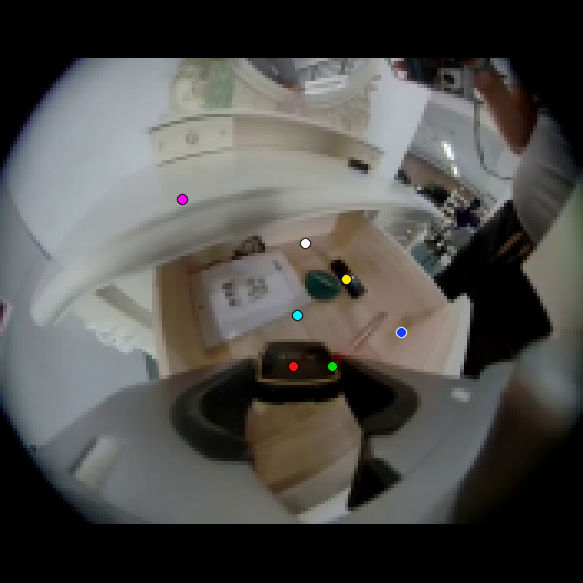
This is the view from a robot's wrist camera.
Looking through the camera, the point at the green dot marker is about 98 millimeters away.
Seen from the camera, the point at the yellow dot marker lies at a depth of 226 millimeters.
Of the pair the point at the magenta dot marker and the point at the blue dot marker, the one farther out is the point at the blue dot marker.
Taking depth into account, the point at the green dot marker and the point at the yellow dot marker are 162 millimeters apart.
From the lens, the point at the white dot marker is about 275 millimeters away.
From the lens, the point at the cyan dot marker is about 196 millimeters away.
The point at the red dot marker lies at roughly 100 millimeters from the camera.
